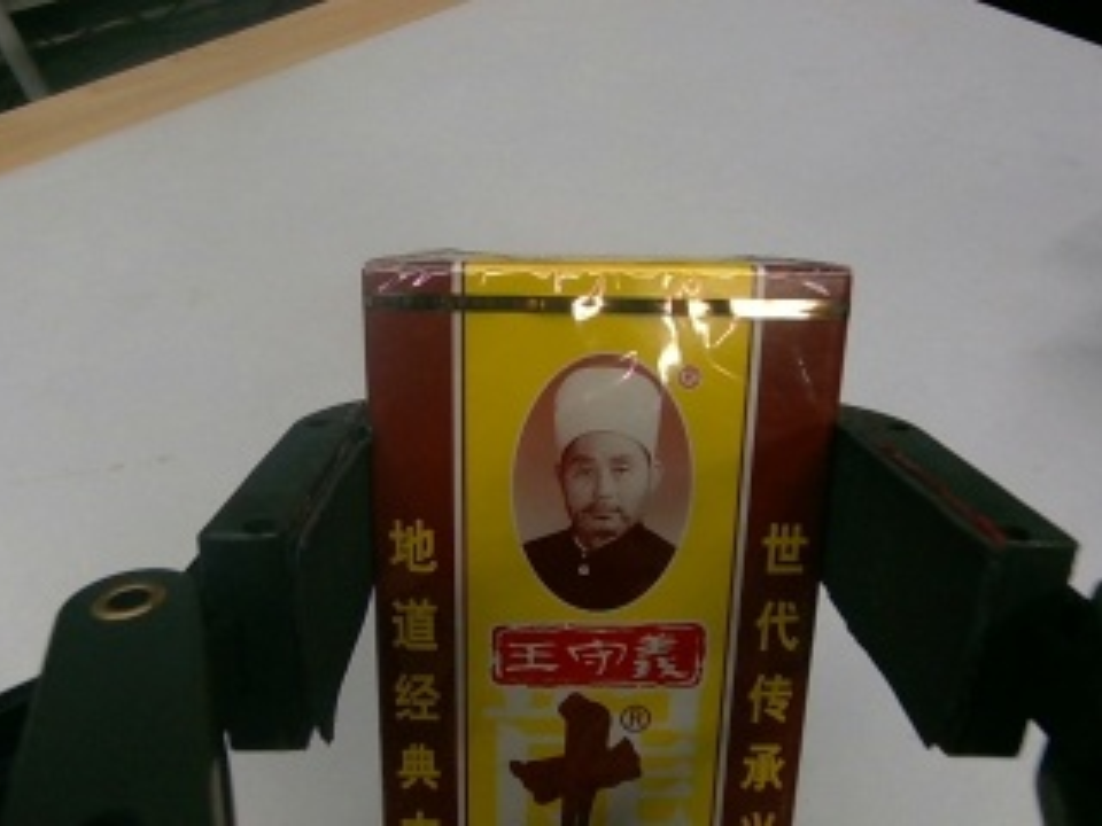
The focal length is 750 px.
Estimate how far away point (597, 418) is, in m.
0.087
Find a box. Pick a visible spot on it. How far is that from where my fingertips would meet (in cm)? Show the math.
Where the fingertips would meet: pixel (587, 463), depth: about 11.4 cm
Box: pixel (600, 390), depth: about 8.6 cm
Forward = object depth - fingertip depth = 8.6 - 11.4 = -2.8 cm
Right of the fingertips: about -0.1 cm
Down from the fingertips: about -1.0 cm
Total distance = sqrt(forward^2 + right^2 + down^2) = sqrt((-2.8)^2 + (-0.1)^2 + (-1.0)^2) = 3.0 cm
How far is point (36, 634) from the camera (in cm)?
19.2
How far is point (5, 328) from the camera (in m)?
0.257
